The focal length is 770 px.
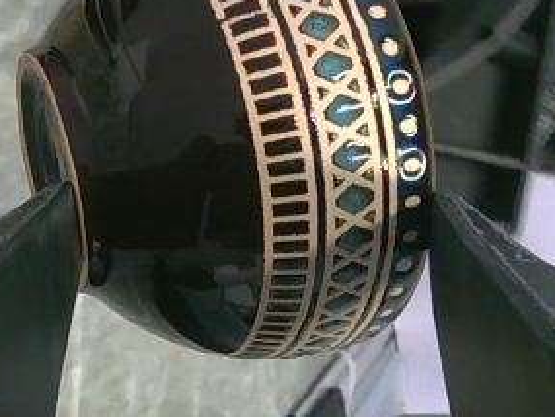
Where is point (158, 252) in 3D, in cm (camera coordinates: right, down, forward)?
(-2.2, 0.8, 14.4)

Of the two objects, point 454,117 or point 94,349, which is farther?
point 94,349

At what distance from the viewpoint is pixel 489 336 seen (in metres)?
0.106

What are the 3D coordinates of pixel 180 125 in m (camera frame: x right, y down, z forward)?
(-0.017, -0.015, 0.137)

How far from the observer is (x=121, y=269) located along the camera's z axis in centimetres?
15.0

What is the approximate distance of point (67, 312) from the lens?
13.8cm

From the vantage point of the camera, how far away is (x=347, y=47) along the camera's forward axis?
0.136 metres

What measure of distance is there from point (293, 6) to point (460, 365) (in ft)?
0.221

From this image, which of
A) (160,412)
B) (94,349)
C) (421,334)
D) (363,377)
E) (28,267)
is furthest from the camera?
(421,334)

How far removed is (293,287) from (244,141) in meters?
0.030

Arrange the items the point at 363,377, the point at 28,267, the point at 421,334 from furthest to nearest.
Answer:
the point at 421,334 > the point at 363,377 > the point at 28,267

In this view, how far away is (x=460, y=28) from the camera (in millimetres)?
246

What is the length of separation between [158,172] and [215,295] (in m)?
0.026

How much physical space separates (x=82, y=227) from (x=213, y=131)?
32 millimetres

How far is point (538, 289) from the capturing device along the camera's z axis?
9.7 centimetres

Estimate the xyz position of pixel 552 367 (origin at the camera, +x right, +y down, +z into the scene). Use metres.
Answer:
(0.029, 0.016, 0.082)

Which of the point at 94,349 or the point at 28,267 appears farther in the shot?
the point at 94,349

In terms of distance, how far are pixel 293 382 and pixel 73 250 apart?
1.910 ft

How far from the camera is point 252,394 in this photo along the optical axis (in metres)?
0.636

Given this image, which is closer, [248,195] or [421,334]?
[248,195]

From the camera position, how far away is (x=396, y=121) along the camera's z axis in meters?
0.138

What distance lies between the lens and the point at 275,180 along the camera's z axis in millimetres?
134

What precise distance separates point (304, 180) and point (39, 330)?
0.050 m
